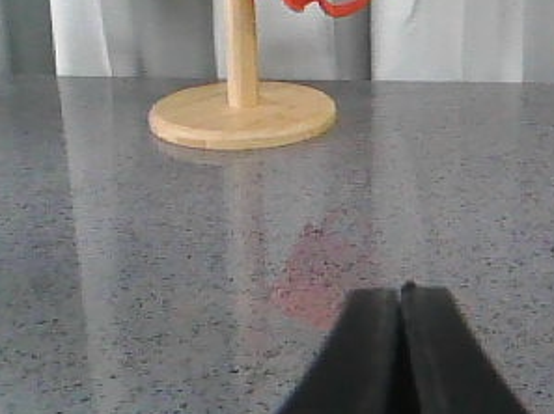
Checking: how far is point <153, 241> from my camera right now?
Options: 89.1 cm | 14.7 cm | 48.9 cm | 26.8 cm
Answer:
48.9 cm
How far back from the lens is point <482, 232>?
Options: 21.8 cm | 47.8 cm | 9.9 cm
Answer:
47.8 cm
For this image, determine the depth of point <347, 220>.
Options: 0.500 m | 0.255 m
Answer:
0.500 m
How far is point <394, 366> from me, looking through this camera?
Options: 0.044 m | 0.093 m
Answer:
0.093 m
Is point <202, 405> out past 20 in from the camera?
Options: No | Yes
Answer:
No
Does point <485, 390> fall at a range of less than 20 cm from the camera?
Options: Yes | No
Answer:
Yes
